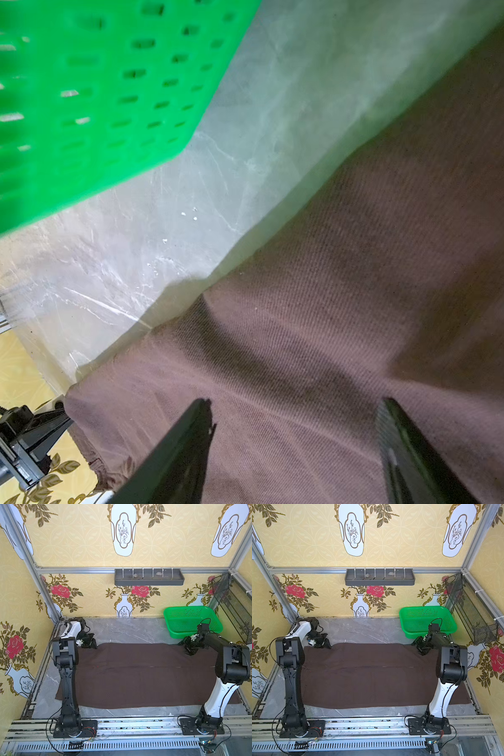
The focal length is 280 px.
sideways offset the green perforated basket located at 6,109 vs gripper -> Left by 5.2 cm.
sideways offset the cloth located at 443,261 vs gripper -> Right by 4.5 cm.
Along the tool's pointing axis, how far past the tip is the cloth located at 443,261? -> ~0.9 cm.
